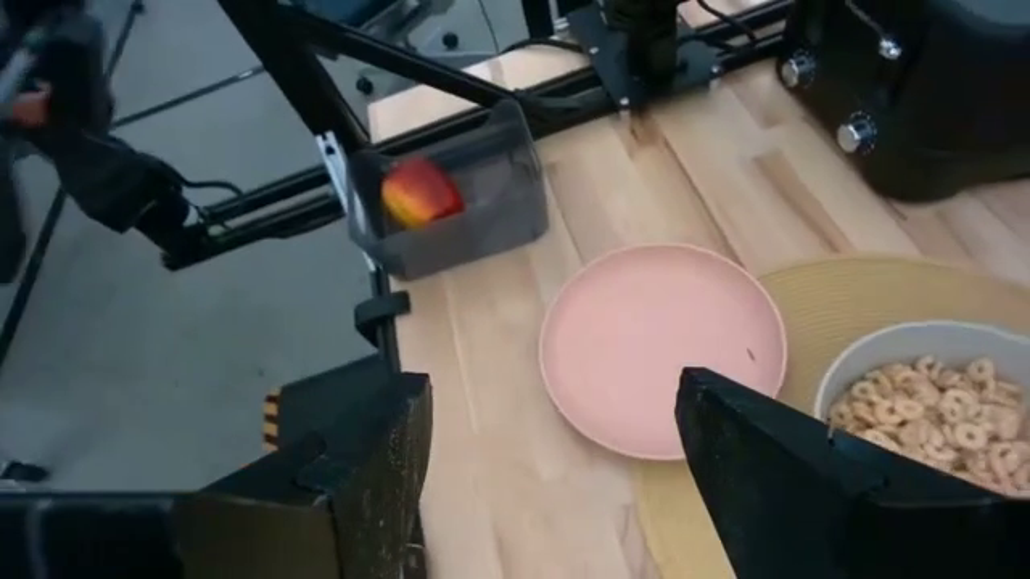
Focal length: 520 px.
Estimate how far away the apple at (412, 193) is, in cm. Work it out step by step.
Real span ≈ 7.1 cm
Edges: (385, 204), (450, 178)
Apparent span = √((450 − 385)² + (204 − 178)²) = 70 px
Depth = focal length × real span ÷ apparent span = 520 × 7.1 ÷ 70 = 52.7 cm
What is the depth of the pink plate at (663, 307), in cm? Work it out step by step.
Real span ≈ 19.7 cm
Edges: (560, 411), (755, 281)
Apparent span = √((755 − 560)² + (411 − 281)²) = 234 px
Depth = focal length × real span ÷ apparent span = 520 × 19.7 ÷ 234 = 43.8 cm
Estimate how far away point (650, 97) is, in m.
0.59
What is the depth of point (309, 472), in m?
0.06
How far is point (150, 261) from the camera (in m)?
2.08
